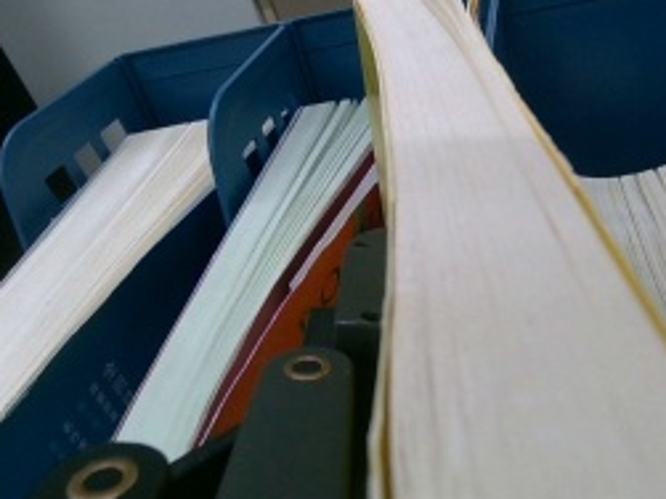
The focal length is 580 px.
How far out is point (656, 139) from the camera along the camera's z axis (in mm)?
216

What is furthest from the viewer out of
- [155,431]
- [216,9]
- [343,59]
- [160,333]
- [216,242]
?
[216,9]

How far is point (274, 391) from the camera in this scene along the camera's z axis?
0.230 feet

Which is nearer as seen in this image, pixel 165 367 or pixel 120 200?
pixel 165 367

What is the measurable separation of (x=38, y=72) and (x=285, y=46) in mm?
1625

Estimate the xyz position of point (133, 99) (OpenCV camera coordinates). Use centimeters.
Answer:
(-8.8, -6.7, 26.5)

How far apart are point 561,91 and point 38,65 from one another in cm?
167.5

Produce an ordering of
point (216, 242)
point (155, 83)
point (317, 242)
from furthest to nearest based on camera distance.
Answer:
point (155, 83) > point (216, 242) > point (317, 242)

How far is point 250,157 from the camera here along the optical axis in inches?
7.69

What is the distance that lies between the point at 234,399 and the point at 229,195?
0.257 ft

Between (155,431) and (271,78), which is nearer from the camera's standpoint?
(155,431)

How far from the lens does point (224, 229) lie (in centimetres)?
20.7

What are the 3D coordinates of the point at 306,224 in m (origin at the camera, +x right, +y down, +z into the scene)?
(-0.007, -0.007, 0.157)

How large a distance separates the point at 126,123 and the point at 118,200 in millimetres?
66

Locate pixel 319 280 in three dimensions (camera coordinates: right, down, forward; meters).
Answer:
(-0.003, 0.007, 0.143)

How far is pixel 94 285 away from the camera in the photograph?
0.551 feet

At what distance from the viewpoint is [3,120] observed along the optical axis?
55.88 inches

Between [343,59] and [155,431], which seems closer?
[155,431]

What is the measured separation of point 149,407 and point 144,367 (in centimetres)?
6.0

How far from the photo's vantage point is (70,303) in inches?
6.45

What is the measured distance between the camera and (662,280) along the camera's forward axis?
0.151 metres

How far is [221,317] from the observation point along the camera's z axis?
0.138 m
